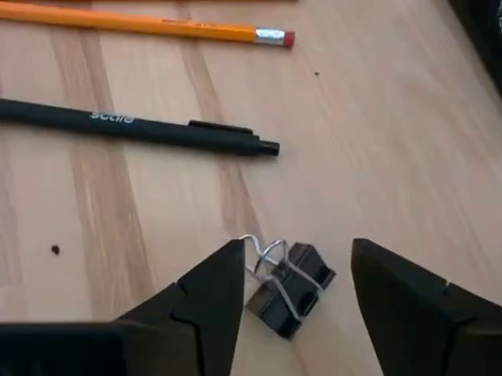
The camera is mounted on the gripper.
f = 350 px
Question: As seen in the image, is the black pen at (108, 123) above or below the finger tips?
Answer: Above.

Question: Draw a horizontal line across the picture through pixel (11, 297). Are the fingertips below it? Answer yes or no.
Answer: No.

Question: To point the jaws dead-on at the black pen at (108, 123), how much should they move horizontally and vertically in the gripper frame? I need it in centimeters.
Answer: 7.8 cm to the left and 3.2 cm up.

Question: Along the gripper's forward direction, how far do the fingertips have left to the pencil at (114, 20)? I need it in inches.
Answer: Approx. 3.7 in.

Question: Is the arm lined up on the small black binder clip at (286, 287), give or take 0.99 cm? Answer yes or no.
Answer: No.

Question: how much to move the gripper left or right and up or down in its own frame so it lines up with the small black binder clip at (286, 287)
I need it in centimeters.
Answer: 0.2 cm to the left and 2.2 cm down.

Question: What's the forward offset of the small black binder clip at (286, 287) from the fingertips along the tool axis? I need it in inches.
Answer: Approx. 0.5 in.

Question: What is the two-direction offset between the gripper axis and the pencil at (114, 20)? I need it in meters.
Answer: 0.085 m to the left and 0.077 m up.

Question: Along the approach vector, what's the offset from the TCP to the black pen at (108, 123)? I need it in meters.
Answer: Approx. 0.054 m.

